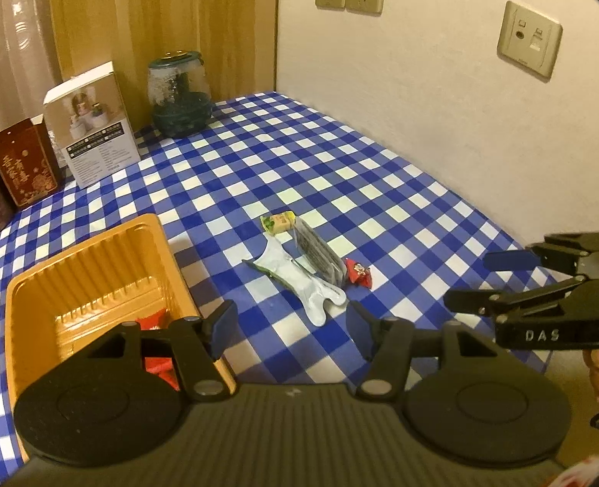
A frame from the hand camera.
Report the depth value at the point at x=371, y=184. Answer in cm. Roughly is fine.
It's roughly 43 centimetres from the lens.

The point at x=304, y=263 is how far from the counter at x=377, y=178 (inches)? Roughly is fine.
8 inches or so.

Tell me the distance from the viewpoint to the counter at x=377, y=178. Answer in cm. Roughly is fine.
About 44 centimetres from the camera.

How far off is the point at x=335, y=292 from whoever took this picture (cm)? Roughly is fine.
It's 27 centimetres away.

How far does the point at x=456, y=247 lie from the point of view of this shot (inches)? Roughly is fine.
14 inches, roughly.

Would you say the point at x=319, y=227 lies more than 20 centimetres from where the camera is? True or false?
True.

